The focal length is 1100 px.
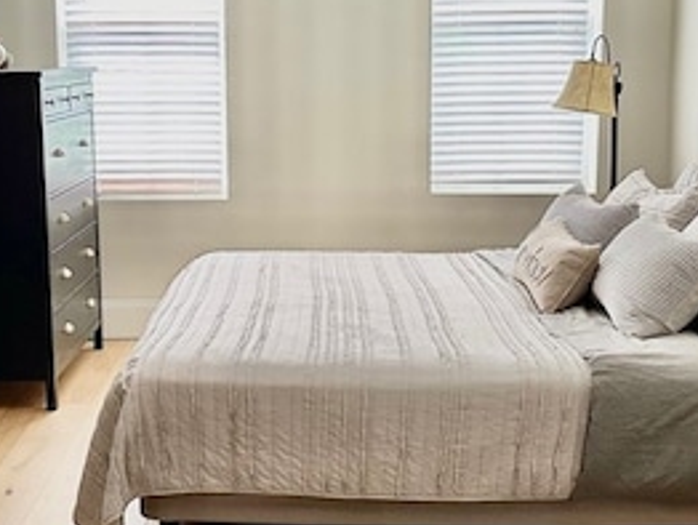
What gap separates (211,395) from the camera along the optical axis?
2.59 meters

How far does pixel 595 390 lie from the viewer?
263 cm

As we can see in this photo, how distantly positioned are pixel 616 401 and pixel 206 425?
968 mm

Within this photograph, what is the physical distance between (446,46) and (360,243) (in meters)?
0.98

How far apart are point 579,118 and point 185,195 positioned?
6.10 ft

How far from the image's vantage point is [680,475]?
264cm

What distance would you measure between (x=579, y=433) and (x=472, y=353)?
32 centimetres

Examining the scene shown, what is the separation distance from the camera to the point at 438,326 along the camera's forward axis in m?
3.00

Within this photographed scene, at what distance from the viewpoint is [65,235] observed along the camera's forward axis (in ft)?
13.7

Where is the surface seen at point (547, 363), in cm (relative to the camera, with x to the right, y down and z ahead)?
(48, 24, 268)

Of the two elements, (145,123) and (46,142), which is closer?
(46,142)

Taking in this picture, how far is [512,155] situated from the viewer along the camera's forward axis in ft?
16.8

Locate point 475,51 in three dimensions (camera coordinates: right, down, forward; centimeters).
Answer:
(57, -96, 502)

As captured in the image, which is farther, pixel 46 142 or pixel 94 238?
pixel 94 238

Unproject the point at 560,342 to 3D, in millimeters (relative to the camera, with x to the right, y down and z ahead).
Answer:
(541, 204, 2860)

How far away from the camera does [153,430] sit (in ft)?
8.45

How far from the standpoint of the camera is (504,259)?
4.05m

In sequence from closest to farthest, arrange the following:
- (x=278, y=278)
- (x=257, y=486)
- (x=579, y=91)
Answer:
(x=257, y=486) → (x=278, y=278) → (x=579, y=91)

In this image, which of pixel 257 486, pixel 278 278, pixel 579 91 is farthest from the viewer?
pixel 579 91

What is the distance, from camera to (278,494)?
2.64m

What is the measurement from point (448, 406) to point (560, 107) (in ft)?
7.08

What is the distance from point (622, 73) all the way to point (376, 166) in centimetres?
119
